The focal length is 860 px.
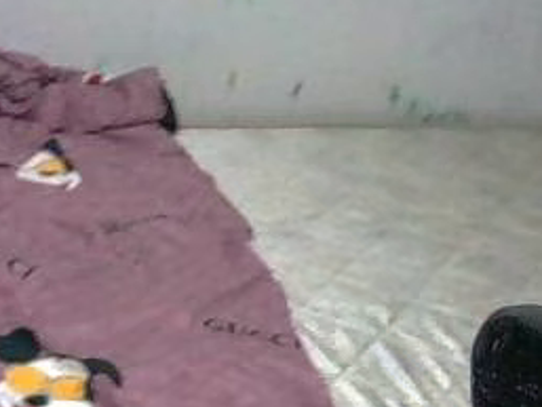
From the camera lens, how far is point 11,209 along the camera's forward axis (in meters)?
0.995

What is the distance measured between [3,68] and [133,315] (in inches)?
24.18

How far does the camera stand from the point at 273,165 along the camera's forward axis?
1338mm

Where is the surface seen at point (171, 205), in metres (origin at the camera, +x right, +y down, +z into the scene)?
(-0.125, 0.003, 1.071)

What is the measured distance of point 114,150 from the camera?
1.202 m

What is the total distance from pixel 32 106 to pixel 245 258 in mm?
482

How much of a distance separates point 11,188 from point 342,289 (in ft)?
1.382

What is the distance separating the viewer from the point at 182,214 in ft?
3.448

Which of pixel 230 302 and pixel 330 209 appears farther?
pixel 330 209

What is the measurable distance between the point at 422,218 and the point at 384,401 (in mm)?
460

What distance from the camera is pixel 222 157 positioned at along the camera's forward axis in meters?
1.352

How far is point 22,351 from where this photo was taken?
2.496 ft

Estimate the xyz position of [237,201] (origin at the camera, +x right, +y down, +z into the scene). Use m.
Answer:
(-0.049, -0.002, 1.197)

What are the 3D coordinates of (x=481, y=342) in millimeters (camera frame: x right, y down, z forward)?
(25, 17, 105)

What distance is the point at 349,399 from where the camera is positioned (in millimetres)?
793

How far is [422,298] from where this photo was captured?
994 millimetres

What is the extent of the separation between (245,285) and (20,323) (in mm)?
248

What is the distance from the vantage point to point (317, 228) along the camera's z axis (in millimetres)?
1138

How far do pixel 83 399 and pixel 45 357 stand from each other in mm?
71

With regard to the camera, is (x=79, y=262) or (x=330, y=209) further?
(x=330, y=209)
